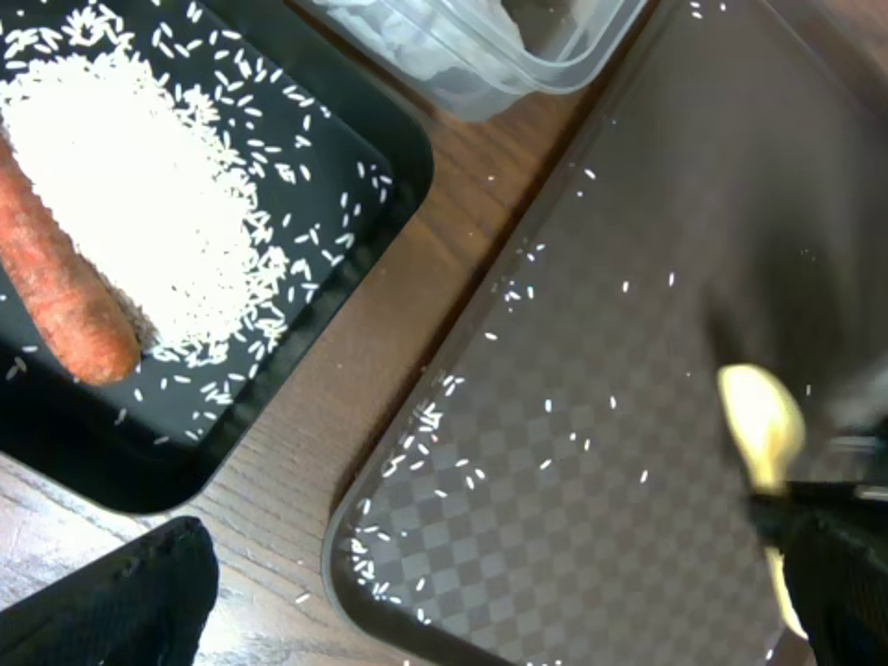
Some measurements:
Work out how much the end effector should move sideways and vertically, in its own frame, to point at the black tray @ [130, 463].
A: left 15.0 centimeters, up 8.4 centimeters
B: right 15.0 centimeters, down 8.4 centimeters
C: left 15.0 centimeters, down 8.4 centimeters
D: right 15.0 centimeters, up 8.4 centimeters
C
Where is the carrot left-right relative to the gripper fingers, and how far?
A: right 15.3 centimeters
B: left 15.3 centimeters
B
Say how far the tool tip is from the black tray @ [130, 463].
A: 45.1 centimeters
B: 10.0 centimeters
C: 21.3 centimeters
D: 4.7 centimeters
C
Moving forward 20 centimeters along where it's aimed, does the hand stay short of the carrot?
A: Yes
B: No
B
